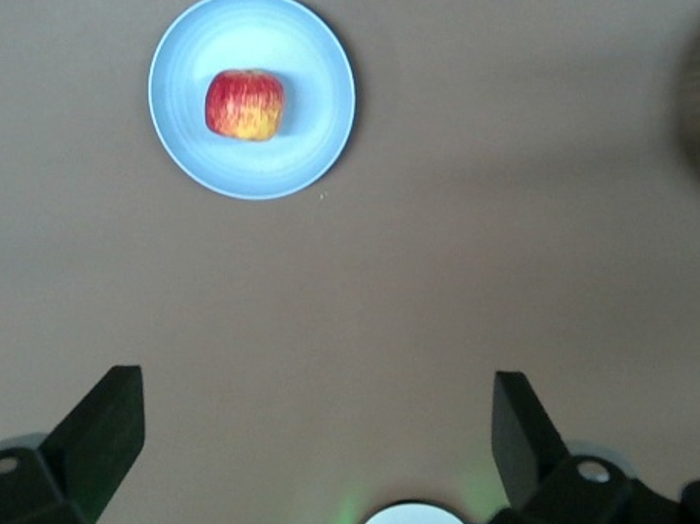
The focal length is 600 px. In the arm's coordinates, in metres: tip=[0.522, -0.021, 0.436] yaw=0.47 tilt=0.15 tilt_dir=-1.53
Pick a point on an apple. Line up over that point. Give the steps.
Apple: pixel (245, 98)
Going straight down, the gripper lands at: (373, 146)
Gap right in the picture ≈ -0.107 m
Gap up in the picture ≈ 0.056 m
Picture right, in the arm's axes = (cos(yaw), sin(yaw)) = (cos(0.47), sin(0.47)) = (0.892, 0.453)
Picture up, in the arm's axes = (-sin(yaw), cos(yaw)) = (-0.453, 0.892)
Move = gap right × picture right + gap up × picture up = -0.107 × (0.892, 0.453) + 0.056 × (-0.453, 0.892) = (-0.121, 0.001) m
New position = tip + move = (0.522, -0.021) + (-0.121, 0.001) = (0.401, -0.020) m
Distance to move = √((-0.121)² + 0.001²) = 0.121 m
Lined up before the move (within 0.02 m)? 0.121 ≥ 0.02, so no
